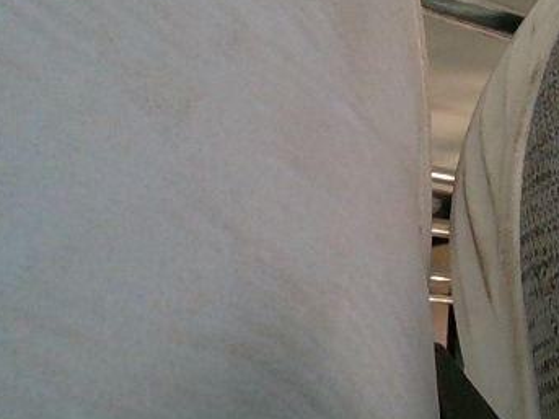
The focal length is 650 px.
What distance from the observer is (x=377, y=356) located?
0.067m

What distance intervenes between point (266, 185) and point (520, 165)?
0.088 metres

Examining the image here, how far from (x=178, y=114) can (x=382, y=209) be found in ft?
0.078

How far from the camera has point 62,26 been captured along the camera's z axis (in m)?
0.063

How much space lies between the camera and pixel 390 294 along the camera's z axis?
0.070m

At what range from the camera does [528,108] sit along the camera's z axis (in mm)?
139

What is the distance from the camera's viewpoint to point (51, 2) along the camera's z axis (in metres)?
0.064

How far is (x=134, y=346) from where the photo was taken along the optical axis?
0.058 metres

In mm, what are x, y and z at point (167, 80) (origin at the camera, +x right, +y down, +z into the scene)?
(-10, -12, 63)

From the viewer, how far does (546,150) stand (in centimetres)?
12.9

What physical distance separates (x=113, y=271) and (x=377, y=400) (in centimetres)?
2.9

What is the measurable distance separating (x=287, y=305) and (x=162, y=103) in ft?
0.074

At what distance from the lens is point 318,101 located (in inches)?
2.71

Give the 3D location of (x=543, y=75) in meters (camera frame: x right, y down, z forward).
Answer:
(0.059, -0.030, 0.139)

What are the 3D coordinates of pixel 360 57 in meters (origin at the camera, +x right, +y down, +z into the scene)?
(0.009, -0.017, 0.074)

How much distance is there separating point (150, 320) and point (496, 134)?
0.110 m

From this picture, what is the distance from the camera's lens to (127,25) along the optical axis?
0.064 m

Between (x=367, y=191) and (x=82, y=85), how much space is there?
3.0 centimetres
